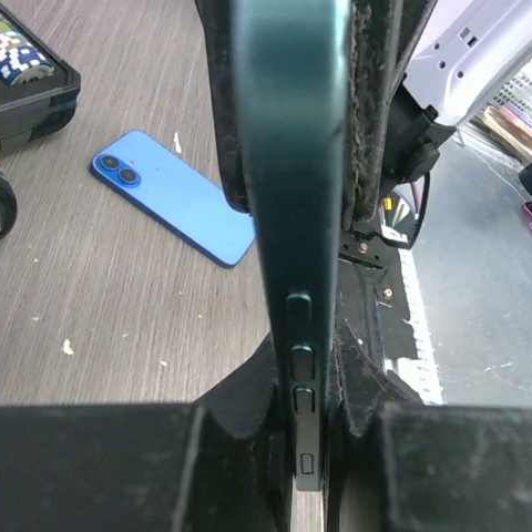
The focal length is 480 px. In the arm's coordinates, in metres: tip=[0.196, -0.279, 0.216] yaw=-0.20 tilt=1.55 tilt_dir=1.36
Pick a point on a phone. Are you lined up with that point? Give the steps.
Phone: pixel (136, 165)
Spot straight below the gripper: (146, 485)
Error right in the image: about -0.066 m
Error up in the image: about 0.249 m
Image right, in the arm's axes = (cos(yaw), sin(yaw)) = (cos(-0.20), sin(-0.20)) = (0.980, -0.199)
Image up, in the arm's axes = (-sin(yaw), cos(yaw)) = (0.199, 0.980)
Move = error right * image right + error up * image up = -0.066 * (0.980, -0.199) + 0.249 * (0.199, 0.980) = (-0.015, 0.257) m
Goal = tip + move = (0.196, -0.279) + (-0.015, 0.257) = (0.181, -0.022) m
Length of the move = sqrt((-0.015)^2 + 0.257^2) = 0.257 m
Lined up (within 0.02 m)? 0.257 >= 0.02, so no
